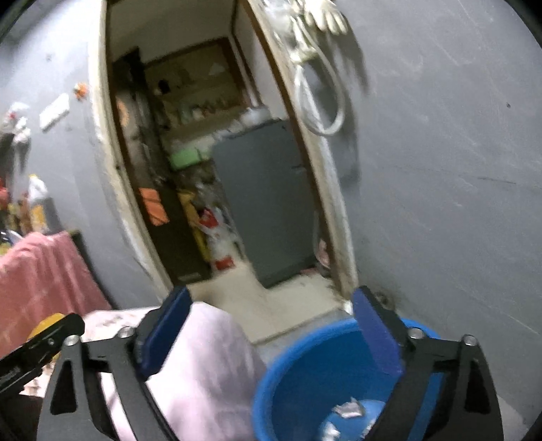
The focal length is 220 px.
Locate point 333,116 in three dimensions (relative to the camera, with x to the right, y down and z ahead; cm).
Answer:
(22.4, -37.3, 69.3)

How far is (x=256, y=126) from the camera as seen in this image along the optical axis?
1.039m

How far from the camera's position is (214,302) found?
1257 mm

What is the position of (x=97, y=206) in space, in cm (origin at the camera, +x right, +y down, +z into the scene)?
(-60.8, -5.6, 58.5)

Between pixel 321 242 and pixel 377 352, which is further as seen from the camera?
pixel 321 242

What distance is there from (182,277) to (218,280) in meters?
0.296

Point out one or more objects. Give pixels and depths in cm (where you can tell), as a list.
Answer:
- grey fridge [271,200]: 109.9 cm
- blue bucket [306,388]: 29.1 cm
- open doorway [207,168]

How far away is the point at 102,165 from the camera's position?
1.866 ft

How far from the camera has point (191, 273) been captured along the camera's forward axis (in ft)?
5.029

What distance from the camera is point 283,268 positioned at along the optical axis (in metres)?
1.204

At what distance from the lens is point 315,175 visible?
78.6 centimetres

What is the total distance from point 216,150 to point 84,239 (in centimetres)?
71.2

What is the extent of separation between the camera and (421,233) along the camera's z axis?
1.720ft

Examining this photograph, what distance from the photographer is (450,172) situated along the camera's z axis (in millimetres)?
362

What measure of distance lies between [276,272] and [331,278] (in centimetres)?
30.8

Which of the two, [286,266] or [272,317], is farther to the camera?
[286,266]

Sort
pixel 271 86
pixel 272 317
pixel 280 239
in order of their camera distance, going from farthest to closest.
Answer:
1. pixel 271 86
2. pixel 280 239
3. pixel 272 317

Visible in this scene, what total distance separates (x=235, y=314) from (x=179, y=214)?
79.0cm
